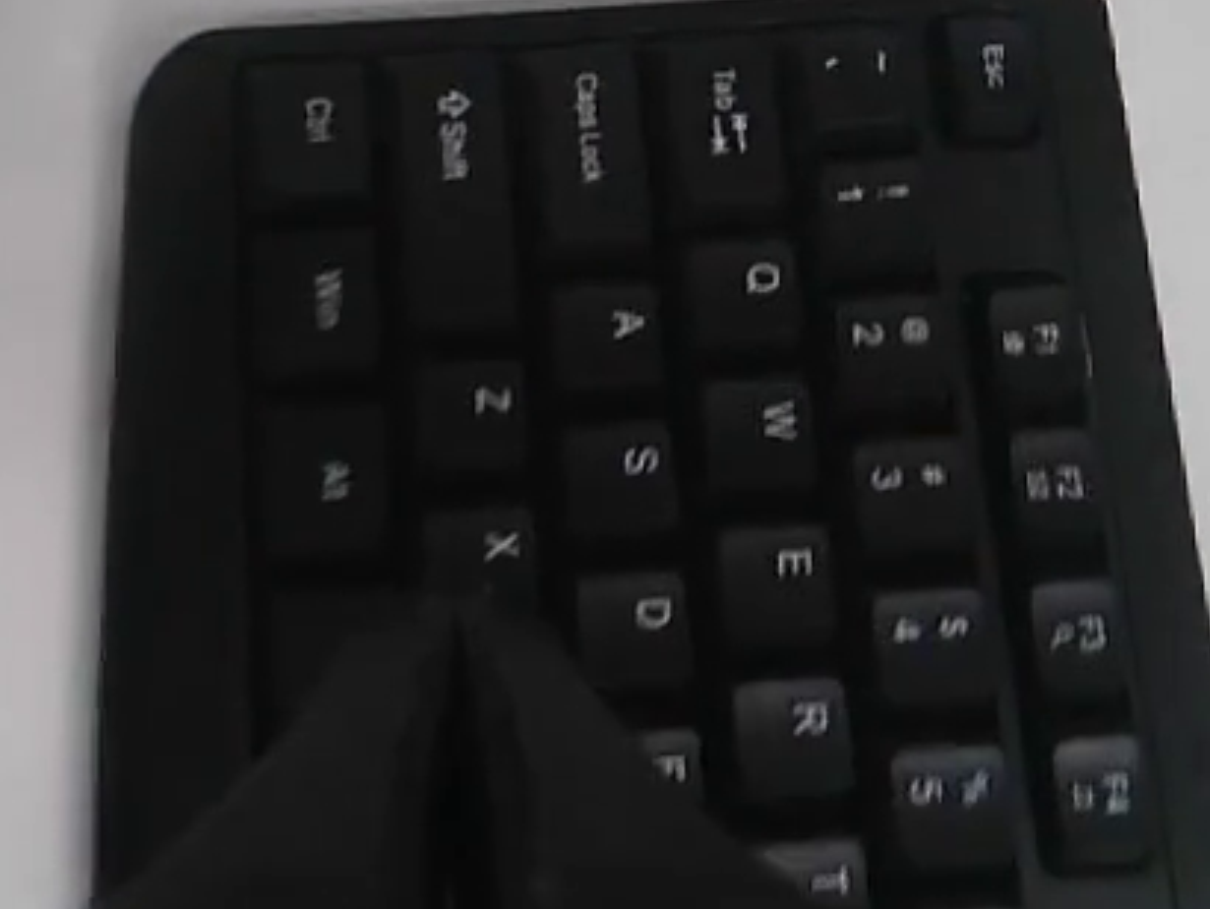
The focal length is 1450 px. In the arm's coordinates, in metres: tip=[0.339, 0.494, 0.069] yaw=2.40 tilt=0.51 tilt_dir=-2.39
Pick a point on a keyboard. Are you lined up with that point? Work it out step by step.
Keyboard: at (715, 334)
Going straight down, the gripper lands at: (404, 696)
Gap right in the picture: about 0.040 m
Gap up in the picture: about 0.050 m
Picture right, in the arm's axes = (cos(yaw), sin(yaw)) = (cos(2.40), sin(2.40)) = (-0.737, 0.675)
Picture up, in the arm's axes = (-sin(yaw), cos(yaw)) = (-0.675, -0.737)
Move = gap right * picture right + gap up * picture up = 0.040 * (-0.737, 0.675) + 0.050 * (-0.675, -0.737) = (-0.063, -0.010) m
Target = tip + move = (0.339, 0.494) + (-0.063, -0.010) = (0.276, 0.484) m
Length of the move = sqrt((-0.063)^2 + (-0.010)^2) = 0.064 m
Lined up (within 0.02 m)? 0.064 >= 0.02, so no
